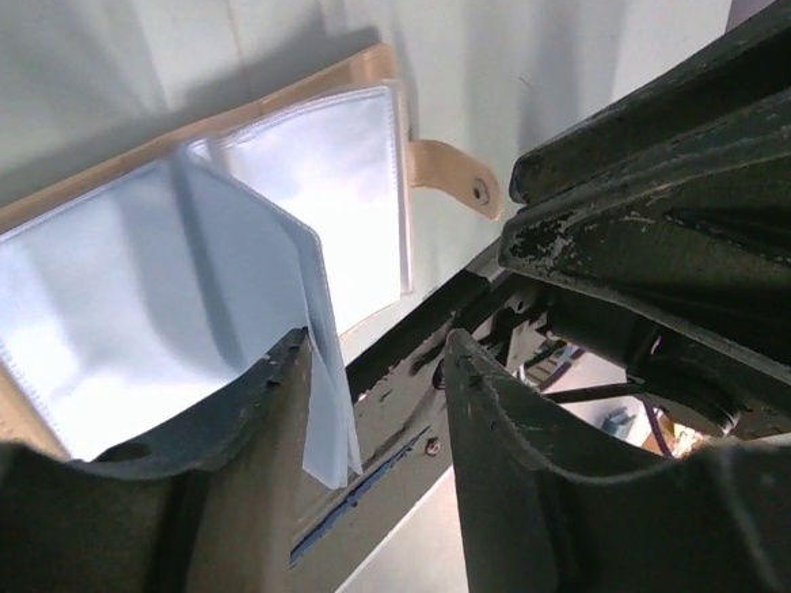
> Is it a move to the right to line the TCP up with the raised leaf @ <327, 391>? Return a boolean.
false
